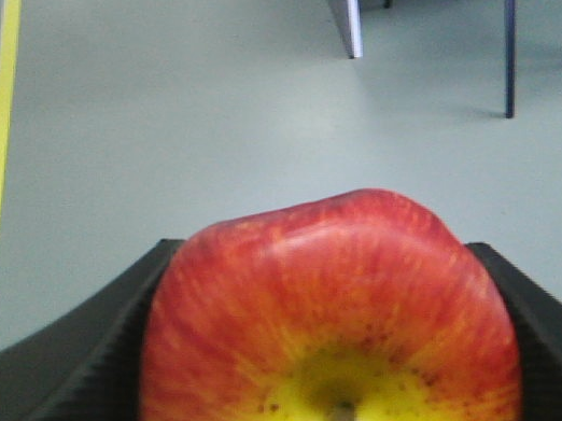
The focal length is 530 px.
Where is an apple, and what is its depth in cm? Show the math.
Location: (341, 308)
Edges: (152, 305), (504, 305)
Size in the image = 504 - 152 = 352 px
Physical size: about 6.3 cm
Distance = focal length * physical size / size in the image = 530 * 6.3 / 352 = 9.5 cm
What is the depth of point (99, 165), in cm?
140.2
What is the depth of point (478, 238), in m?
1.17
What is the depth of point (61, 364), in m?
0.08
